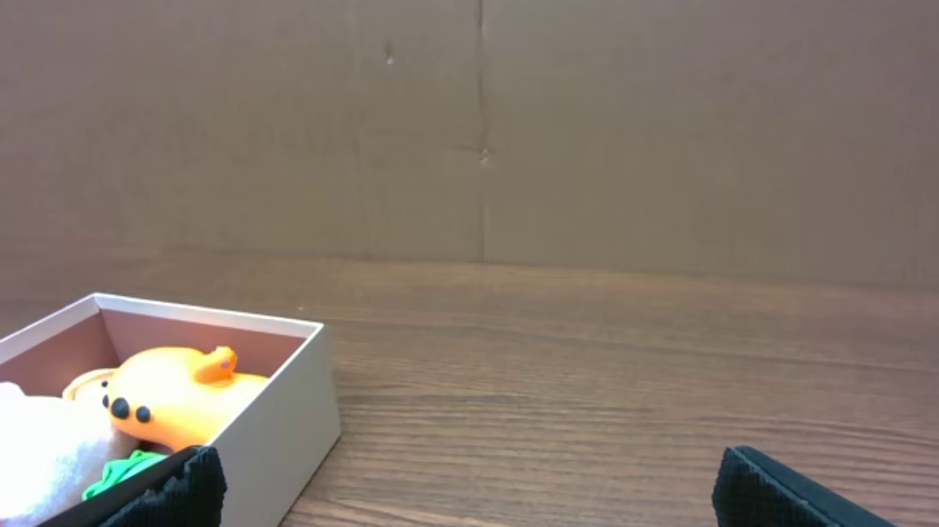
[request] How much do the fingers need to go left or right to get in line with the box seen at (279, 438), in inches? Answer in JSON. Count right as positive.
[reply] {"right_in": -4}
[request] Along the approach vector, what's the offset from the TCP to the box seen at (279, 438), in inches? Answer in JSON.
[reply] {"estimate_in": 6}
